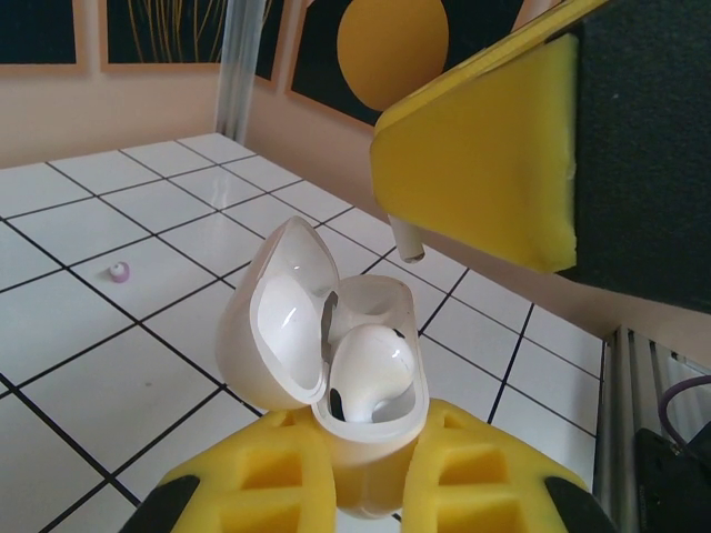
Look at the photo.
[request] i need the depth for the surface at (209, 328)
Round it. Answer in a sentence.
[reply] That's 0.40 meters.
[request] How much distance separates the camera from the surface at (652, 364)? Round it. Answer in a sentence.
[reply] The camera is 0.57 meters from the surface at (652, 364).
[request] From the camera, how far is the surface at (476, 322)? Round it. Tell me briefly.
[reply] Close to 0.53 meters.
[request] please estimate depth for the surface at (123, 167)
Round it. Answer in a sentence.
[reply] The camera is 0.59 meters from the surface at (123, 167).
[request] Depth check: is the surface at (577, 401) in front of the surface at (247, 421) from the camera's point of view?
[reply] nope
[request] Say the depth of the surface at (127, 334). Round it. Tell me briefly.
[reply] About 0.37 meters.
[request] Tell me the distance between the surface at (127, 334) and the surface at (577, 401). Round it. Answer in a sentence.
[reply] My estimate is 0.45 meters.
